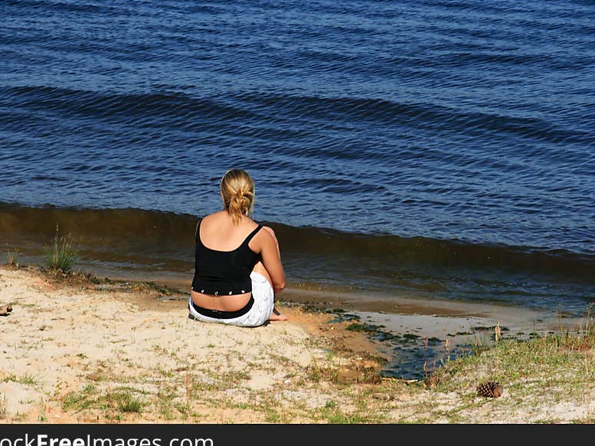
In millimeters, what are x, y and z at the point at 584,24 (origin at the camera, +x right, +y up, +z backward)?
(8015, 5557, -47841)

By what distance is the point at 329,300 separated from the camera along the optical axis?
20.8 m

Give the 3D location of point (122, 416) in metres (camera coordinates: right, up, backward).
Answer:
(-1.16, -1.29, -11.39)

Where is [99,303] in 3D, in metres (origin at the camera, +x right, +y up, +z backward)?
(-2.02, -0.82, -17.53)

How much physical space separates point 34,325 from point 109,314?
1373mm

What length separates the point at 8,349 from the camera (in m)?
13.7

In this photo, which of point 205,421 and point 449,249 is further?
point 449,249

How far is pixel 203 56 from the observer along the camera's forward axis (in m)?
45.6

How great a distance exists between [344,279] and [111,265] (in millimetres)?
3257

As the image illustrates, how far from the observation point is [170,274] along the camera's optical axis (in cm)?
2281

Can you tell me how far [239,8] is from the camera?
179 ft

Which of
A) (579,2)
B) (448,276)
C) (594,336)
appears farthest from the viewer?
(579,2)

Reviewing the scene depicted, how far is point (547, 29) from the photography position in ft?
155

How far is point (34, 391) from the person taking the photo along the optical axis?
12.0 meters

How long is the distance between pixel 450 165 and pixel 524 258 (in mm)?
7560

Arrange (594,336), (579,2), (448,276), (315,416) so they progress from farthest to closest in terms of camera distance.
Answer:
(579,2) → (448,276) → (594,336) → (315,416)

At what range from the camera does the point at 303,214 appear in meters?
26.4

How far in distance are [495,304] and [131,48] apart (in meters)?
27.9

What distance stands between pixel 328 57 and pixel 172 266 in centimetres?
2159

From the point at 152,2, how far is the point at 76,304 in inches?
1583

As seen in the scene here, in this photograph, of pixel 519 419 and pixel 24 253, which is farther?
pixel 24 253

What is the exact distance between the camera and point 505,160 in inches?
1242
